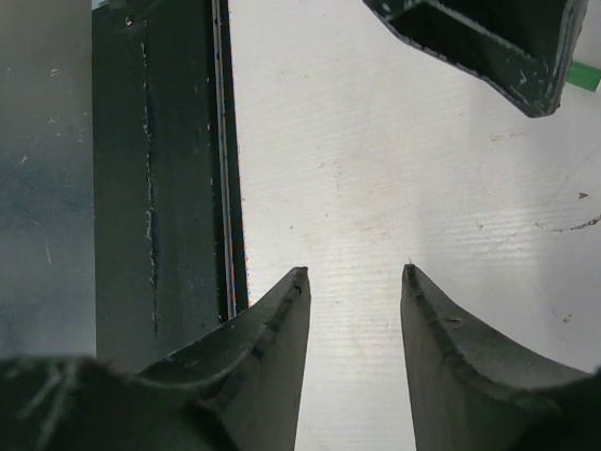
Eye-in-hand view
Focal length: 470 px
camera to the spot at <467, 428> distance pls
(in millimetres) 57
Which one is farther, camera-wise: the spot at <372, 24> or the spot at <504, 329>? spot at <372, 24>
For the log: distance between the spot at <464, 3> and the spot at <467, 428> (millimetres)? 128
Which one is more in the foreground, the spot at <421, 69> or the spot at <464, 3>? spot at <464, 3>
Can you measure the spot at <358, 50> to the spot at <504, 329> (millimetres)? 211
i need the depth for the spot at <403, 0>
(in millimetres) 138
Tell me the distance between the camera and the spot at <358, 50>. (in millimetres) 325
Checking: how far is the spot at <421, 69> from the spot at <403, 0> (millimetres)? 175
